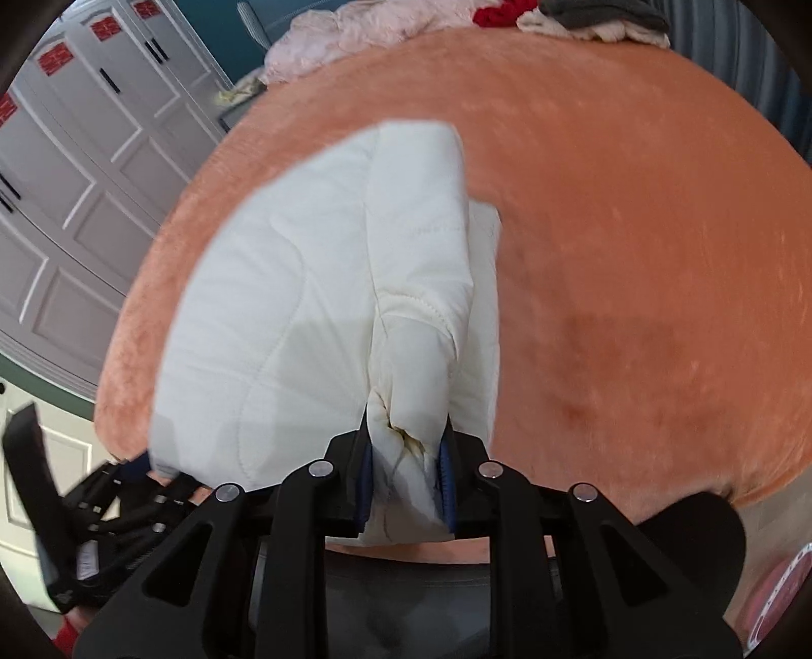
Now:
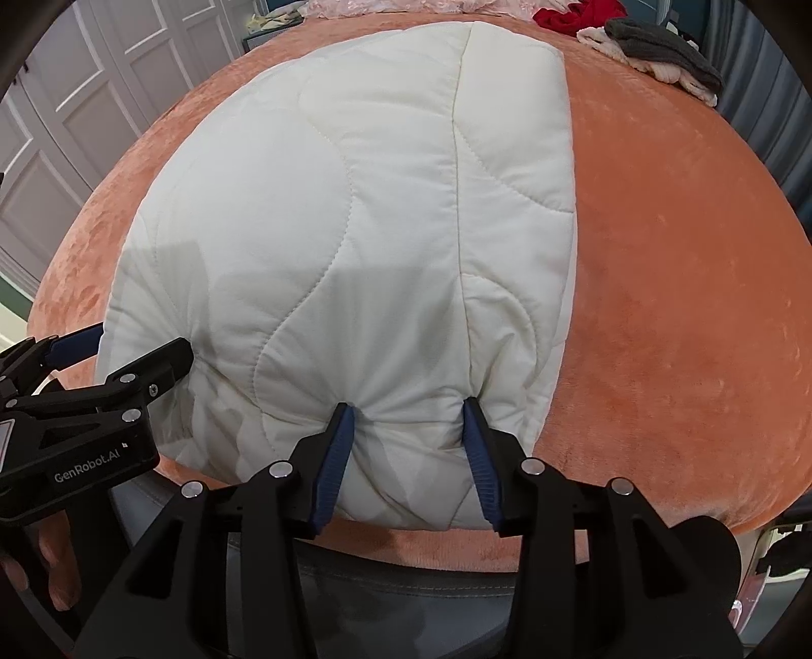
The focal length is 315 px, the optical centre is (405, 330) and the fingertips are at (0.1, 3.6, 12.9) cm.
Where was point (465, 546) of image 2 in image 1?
[468, 543]
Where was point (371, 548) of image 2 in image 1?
[404, 553]
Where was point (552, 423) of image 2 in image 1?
[506, 431]
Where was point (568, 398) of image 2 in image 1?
[524, 409]
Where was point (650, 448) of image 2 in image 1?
[616, 444]
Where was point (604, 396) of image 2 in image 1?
[561, 404]
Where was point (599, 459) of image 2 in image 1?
[561, 462]
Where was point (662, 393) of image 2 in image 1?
[625, 389]
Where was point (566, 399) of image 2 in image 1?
[522, 410]
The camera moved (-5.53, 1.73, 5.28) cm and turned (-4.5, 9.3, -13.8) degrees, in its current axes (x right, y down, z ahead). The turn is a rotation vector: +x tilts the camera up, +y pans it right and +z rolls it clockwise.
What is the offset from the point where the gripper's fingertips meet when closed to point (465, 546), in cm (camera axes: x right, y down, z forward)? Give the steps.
Same point in image 1: (468, 543)
Lens distortion: too large to triangulate
Depth: about 13.7 cm
Right of the camera: about 3.2 cm
Down from the camera: about 11.6 cm
From the fingertips = (right, down, depth) - fingertips = (3.2, 11.6, 13.7) - (0.1, 3.6, 12.9) = (3.1, 8.0, 0.8) cm
Would the fingertips close on that exact spot? no
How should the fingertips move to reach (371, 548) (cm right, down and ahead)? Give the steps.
Same point in image 1: (404, 553)
Lens distortion: too large to triangulate
Depth: about 14.0 cm
Right of the camera: about -1.9 cm
Down from the camera: about 11.9 cm
From the fingertips = (right, down, depth) - fingertips = (-1.9, 11.9, 14.0) - (0.1, 3.6, 12.9) = (-2.0, 8.3, 1.1) cm
Would the fingertips close on that exact spot? no
